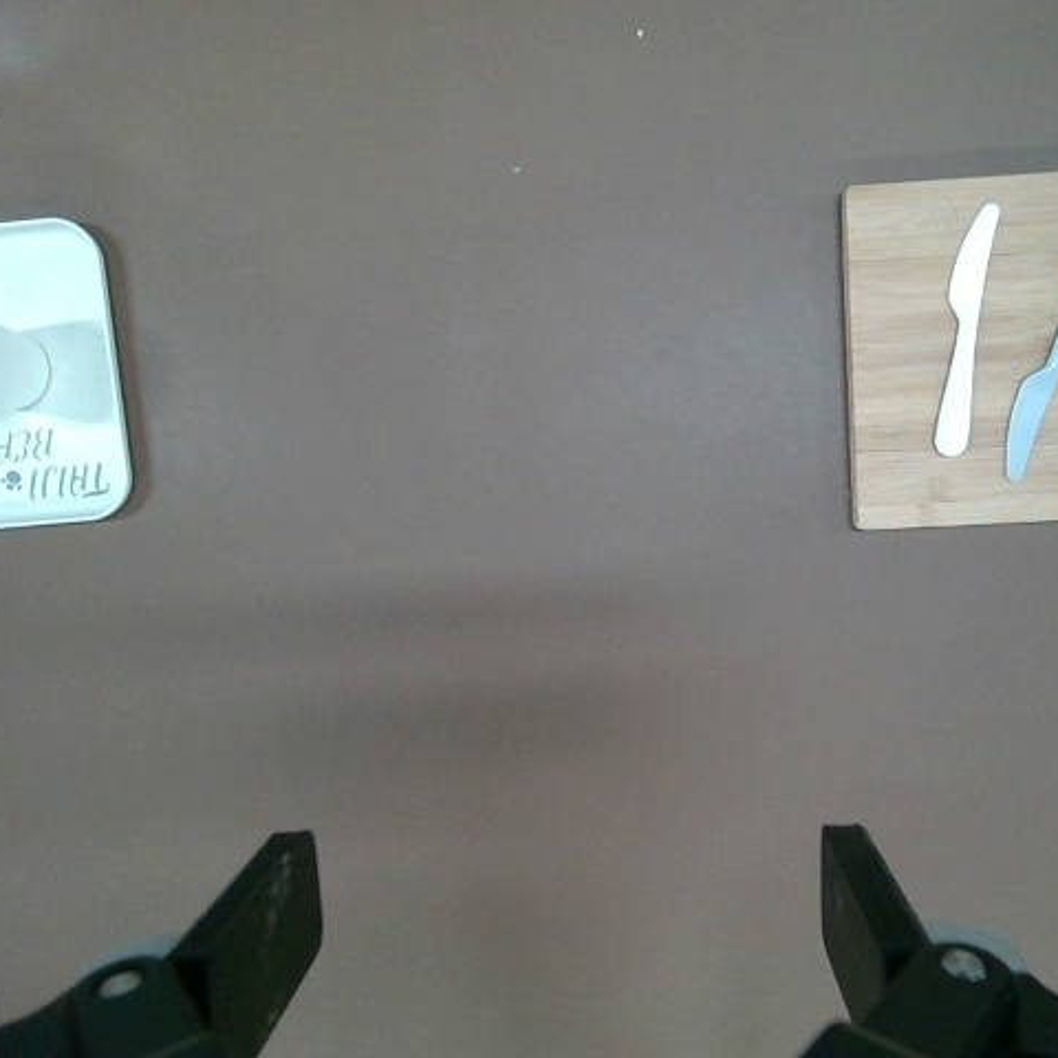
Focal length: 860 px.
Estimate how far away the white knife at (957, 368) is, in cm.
58.9
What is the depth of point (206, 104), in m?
0.609
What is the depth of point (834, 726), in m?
0.628
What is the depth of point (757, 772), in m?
0.633
